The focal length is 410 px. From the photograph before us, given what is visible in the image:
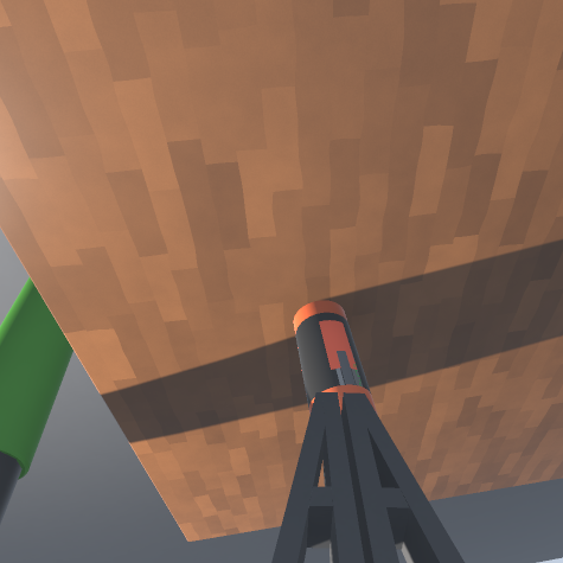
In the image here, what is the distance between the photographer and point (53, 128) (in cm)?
23.8

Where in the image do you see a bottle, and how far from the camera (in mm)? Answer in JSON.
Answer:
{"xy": [328, 352], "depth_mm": 308}

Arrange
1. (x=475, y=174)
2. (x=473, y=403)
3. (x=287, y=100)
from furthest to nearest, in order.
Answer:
1. (x=473, y=403)
2. (x=475, y=174)
3. (x=287, y=100)

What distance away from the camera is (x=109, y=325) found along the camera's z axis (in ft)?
1.127

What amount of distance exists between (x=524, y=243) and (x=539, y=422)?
0.335 meters

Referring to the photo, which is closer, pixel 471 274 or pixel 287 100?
pixel 287 100

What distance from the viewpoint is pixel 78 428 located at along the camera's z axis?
5.527 feet

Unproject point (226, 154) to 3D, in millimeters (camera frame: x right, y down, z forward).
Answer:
(-35, -82, 259)

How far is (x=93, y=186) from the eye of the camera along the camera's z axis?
0.264m

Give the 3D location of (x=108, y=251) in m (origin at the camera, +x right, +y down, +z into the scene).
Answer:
(-0.124, -0.022, 0.297)

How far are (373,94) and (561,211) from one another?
0.631 feet

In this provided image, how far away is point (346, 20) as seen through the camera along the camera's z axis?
0.709 feet

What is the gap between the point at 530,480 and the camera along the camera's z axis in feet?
2.192

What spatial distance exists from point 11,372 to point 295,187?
38.6cm

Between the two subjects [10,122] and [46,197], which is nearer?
[10,122]

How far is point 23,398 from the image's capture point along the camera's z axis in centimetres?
44.5

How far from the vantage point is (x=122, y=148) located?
25.0 centimetres

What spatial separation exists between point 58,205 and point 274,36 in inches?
6.82
